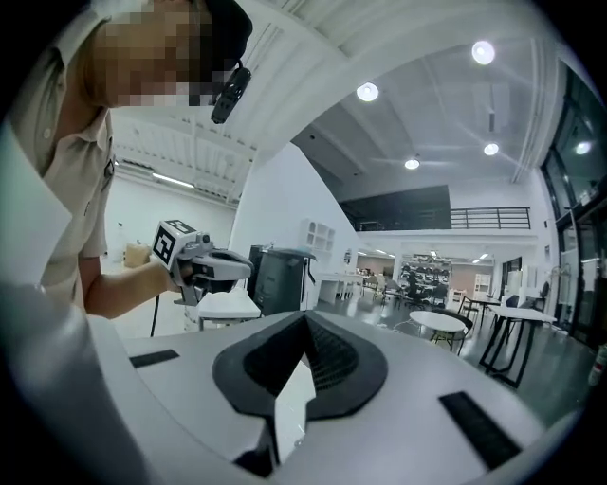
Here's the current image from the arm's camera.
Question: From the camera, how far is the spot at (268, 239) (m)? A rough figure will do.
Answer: About 2.8 meters.

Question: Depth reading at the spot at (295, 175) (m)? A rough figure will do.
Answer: Close to 3.2 meters.

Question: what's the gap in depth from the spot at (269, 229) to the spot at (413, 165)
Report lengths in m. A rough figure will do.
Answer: I'd say 1.3 meters.

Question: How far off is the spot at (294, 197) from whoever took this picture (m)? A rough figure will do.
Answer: Roughly 3.2 meters.

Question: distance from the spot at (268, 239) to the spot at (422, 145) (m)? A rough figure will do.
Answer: Approximately 6.6 meters.

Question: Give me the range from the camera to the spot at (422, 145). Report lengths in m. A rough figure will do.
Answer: Roughly 4.1 meters.

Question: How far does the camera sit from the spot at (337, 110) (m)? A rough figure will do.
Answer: Depth: 3.9 meters.

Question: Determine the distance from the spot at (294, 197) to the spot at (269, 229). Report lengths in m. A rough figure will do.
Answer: Approximately 1.0 meters.

